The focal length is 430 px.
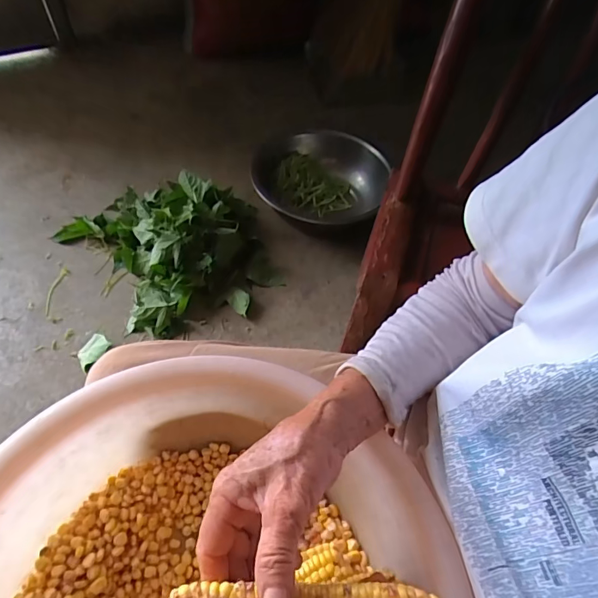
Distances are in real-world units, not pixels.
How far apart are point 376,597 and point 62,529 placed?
278 mm

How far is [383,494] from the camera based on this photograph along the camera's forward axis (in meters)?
0.354

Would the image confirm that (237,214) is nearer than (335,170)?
Yes

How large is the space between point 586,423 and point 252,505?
0.194 m

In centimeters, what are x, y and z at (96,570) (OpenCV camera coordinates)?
(-17.1, 22.8, 35.8)

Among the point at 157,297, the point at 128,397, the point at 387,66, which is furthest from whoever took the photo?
the point at 387,66

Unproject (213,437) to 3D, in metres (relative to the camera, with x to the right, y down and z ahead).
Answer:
(-0.086, 0.139, 0.428)

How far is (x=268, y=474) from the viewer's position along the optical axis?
265mm

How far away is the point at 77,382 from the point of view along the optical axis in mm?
787

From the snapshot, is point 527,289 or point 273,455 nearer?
point 273,455

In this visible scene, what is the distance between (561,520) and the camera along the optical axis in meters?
0.252

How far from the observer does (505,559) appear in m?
0.272

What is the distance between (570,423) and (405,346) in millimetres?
132

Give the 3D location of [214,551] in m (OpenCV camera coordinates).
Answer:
(-0.053, 0.159, 0.268)

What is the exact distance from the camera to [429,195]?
66.6 centimetres

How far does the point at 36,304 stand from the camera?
881 mm

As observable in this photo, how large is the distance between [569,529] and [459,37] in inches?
20.68

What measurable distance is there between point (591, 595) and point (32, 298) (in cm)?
98.4

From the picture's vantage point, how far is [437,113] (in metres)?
0.566

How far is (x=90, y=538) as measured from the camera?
1.220 feet

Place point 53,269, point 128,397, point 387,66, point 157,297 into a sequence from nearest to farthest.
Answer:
1. point 128,397
2. point 157,297
3. point 53,269
4. point 387,66

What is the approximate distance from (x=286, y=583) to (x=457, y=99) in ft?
1.867

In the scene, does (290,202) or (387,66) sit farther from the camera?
(387,66)
